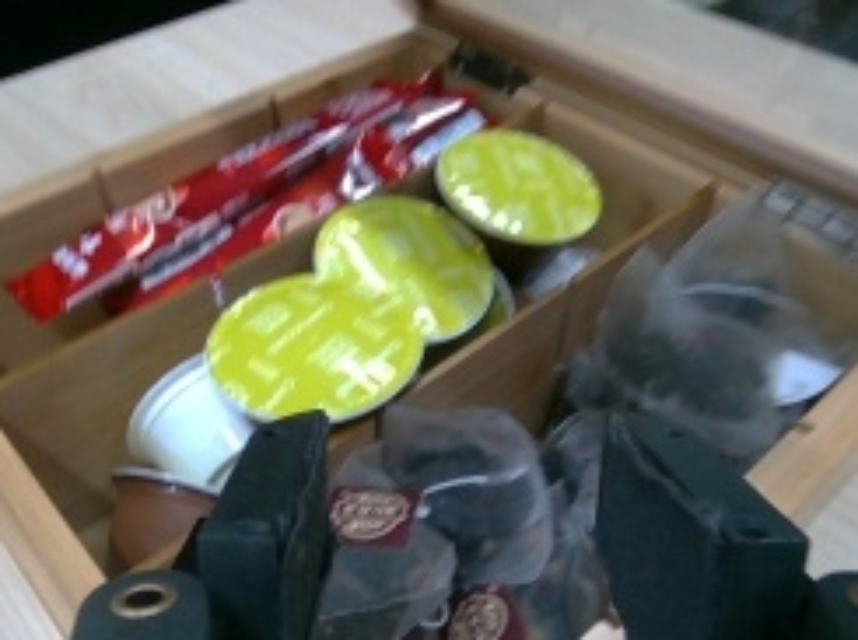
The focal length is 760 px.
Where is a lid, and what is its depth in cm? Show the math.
Position in the image: (313, 344)
Opposite edges: (208, 342), (421, 352)
Size in the image = √((421 - 208)² + (352 - 342)²) = 213 px
Physical size ≈ 5.2 cm
Distance from the camera = focal length · physical size / size in the image = 760 · 5.2 / 213 = 18.6 cm
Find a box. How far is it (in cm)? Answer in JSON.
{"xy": [26, 389], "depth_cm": 18.9}
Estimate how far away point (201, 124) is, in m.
0.263
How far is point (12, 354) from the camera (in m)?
0.259
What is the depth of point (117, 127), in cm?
40.6
